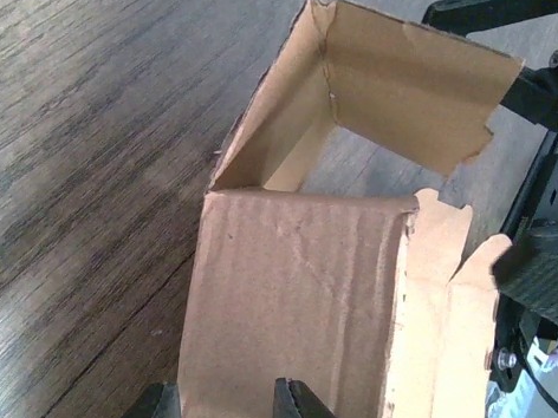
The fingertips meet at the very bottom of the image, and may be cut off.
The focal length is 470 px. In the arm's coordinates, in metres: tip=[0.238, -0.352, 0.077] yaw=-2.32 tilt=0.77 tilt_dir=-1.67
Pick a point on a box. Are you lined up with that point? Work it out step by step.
Box: pixel (336, 294)
Spot straight below the gripper: (196, 394)
Gap right in the image ≈ 0.020 m
Gap up in the image ≈ 0.023 m
Image right, in the arm's axes = (cos(yaw), sin(yaw)) = (cos(-2.32), sin(-2.32)) = (-0.681, -0.732)
Image up, in the arm's axes = (-sin(yaw), cos(yaw)) = (0.732, -0.681)
Move = gap right × image right + gap up × image up = 0.020 × (-0.681, -0.732) + 0.023 × (0.732, -0.681) = (0.003, -0.030) m
Goal = tip + move = (0.238, -0.352) + (0.003, -0.030) = (0.241, -0.382) m
Distance to move = √(0.003² + (-0.030)²) = 0.030 m
Lined up (within 0.02 m)? 0.030 ≥ 0.02, so no
